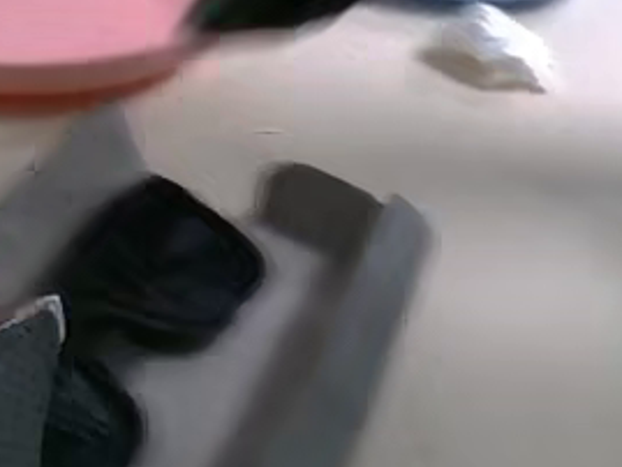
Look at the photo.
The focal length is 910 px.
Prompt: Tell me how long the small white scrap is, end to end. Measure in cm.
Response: 5.9 centimeters.

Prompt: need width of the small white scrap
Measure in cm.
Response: 3.5 centimeters.

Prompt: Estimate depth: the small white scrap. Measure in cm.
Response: 40.8 centimeters.

